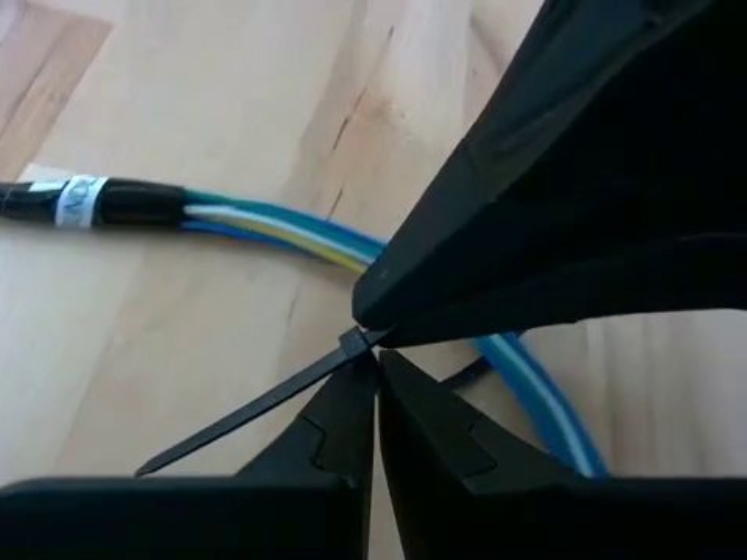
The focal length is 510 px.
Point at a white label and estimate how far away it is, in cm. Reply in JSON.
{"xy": [78, 196], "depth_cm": 15.3}
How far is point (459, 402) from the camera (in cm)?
7.9
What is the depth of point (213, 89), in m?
0.193
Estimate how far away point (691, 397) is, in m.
0.163
